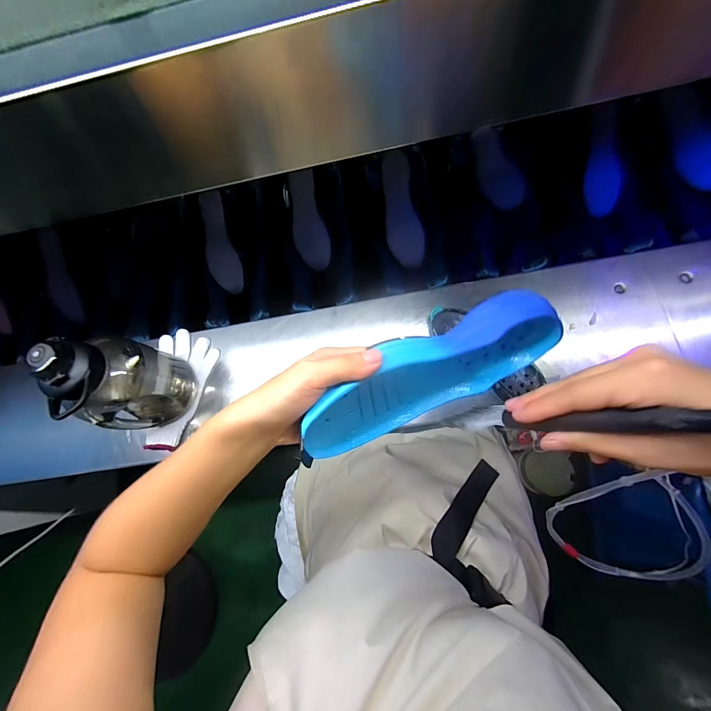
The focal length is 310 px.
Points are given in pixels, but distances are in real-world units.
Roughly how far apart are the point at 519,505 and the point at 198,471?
17.26 inches

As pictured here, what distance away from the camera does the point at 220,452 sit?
230mm

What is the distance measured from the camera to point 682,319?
0.499 meters

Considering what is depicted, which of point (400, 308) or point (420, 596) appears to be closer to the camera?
point (420, 596)

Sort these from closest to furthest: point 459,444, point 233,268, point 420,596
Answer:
1. point 420,596
2. point 459,444
3. point 233,268

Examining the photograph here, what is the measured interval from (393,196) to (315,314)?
280mm

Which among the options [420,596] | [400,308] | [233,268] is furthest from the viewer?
[233,268]

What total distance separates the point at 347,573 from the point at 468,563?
0.169 meters

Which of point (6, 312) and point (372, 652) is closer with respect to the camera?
point (372, 652)

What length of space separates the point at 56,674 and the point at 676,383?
14.75 inches

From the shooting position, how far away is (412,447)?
0.463 meters

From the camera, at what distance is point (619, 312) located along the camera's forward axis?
1.678 feet

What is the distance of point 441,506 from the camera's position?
367mm

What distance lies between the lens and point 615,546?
3.014ft

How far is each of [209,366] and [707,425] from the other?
0.616 m

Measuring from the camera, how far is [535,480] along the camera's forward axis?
51.5 centimetres

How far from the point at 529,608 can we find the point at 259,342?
0.536 metres

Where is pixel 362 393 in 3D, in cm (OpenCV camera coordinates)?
(0.6, 3.1, 24.7)

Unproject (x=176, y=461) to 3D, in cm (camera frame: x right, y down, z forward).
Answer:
(-13.8, 8.2, 23.7)

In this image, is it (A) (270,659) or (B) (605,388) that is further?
(A) (270,659)

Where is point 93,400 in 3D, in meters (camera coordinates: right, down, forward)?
(-0.358, 0.062, 0.420)

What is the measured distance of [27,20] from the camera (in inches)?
9.45

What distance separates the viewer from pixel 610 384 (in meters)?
0.165
